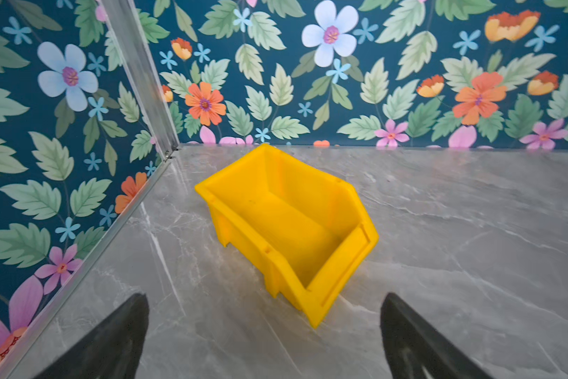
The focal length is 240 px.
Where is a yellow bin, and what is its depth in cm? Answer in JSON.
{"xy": [289, 214], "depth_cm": 34.1}
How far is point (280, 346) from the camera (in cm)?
22.2
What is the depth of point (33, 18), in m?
0.300
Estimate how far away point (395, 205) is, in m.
0.342
